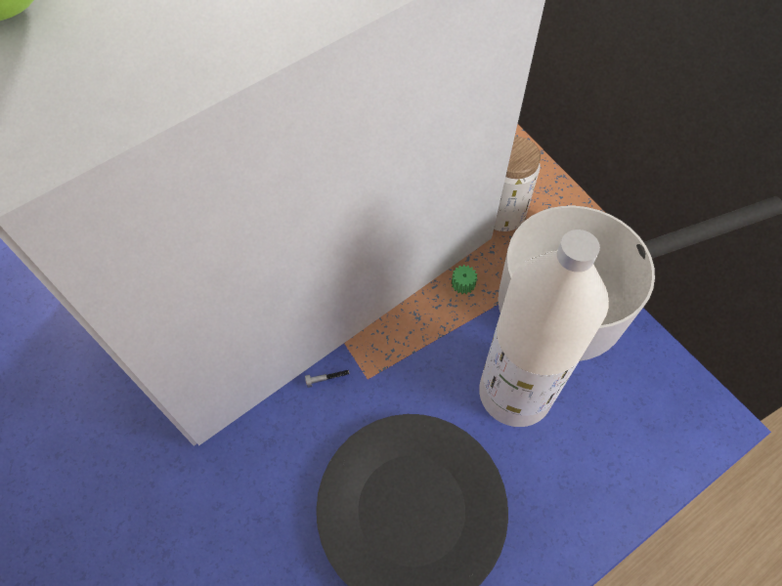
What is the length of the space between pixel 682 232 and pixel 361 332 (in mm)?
405

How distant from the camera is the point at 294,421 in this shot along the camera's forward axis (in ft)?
2.466

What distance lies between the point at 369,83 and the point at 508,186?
349 millimetres

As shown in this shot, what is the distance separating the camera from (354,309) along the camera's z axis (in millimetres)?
752

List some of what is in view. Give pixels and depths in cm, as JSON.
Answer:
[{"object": "gear", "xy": [463, 279], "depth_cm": 82.1}, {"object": "bolt", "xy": [324, 377], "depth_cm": 76.7}]

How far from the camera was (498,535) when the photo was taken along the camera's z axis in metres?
0.669

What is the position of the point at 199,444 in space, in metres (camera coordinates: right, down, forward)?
(-0.220, 0.175, 0.737)

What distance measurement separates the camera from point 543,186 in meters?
0.925

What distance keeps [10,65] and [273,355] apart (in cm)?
37.2

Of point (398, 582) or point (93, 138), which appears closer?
point (93, 138)

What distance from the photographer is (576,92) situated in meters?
1.150

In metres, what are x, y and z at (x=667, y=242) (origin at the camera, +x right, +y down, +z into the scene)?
(0.326, -0.059, 0.755)

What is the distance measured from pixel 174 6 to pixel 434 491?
53.3 centimetres

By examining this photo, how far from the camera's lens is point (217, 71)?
0.421m

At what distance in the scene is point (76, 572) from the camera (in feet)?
2.200

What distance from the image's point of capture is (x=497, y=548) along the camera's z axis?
66.2 centimetres

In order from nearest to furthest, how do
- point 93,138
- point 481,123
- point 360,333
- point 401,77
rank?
point 93,138, point 401,77, point 481,123, point 360,333

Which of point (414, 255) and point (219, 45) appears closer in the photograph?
point (219, 45)
